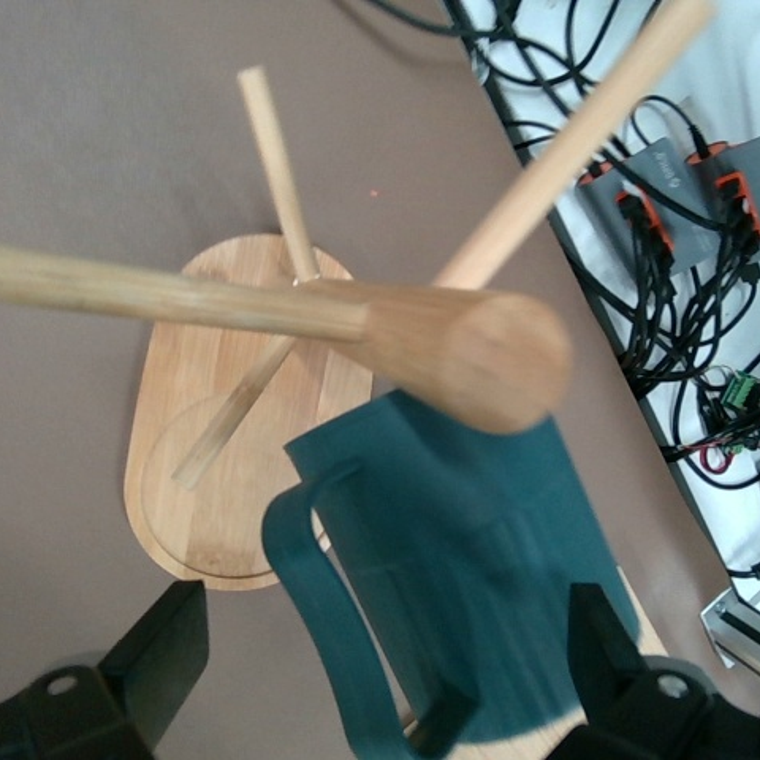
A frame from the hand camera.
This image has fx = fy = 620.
Check whether the cup seen at x=469, y=539 sits less than 10 millimetres away from the jaw tips. Write 1 for yes and 0 for no. -> 0
